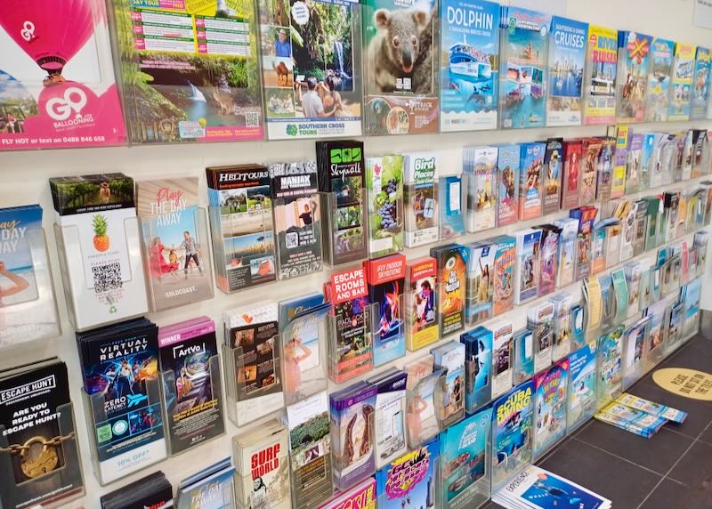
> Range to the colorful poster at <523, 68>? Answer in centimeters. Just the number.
199.0
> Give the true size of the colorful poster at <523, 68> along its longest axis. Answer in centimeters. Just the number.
31.8
